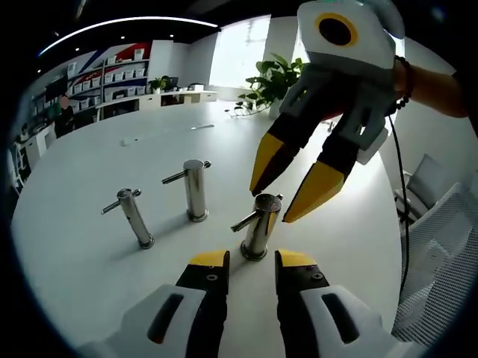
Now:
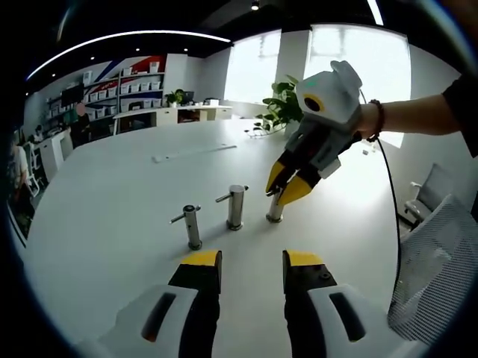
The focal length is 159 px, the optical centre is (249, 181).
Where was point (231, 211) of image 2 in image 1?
[189, 196]
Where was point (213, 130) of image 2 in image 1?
[192, 110]
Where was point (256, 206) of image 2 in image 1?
[228, 190]
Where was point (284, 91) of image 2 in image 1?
[270, 70]
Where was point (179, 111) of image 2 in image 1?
[163, 97]
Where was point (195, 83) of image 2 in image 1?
[180, 69]
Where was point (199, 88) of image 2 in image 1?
[183, 74]
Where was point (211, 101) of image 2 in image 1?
[196, 87]
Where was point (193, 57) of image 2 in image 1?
[179, 43]
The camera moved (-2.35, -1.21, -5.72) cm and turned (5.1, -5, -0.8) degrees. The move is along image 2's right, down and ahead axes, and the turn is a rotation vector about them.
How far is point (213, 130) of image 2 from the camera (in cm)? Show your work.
Match in image 1: (192, 110)
Lens distortion: too large to triangulate
Depth by eye ≈ 80.0 cm
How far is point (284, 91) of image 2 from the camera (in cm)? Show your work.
Match in image 1: (270, 70)
Lens distortion: too large to triangulate
Depth by eye ≈ 74.6 cm
